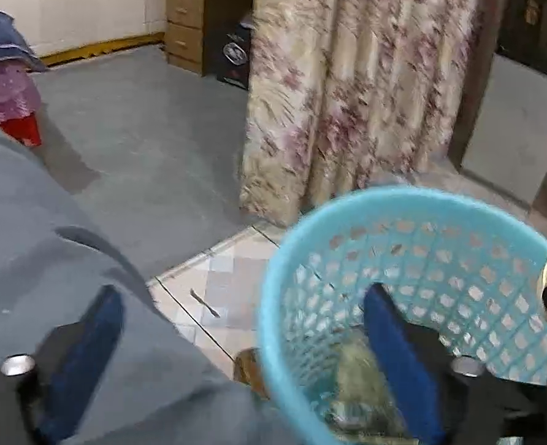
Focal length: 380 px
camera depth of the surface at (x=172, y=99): 5.6 feet
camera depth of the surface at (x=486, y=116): 4.0 feet
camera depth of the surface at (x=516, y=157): 4.0 feet
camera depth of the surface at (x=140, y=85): 6.0 feet
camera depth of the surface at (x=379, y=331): 0.3 feet
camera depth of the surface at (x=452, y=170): 4.6 feet
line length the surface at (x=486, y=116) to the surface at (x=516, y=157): 0.6 feet
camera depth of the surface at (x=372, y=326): 0.4 feet
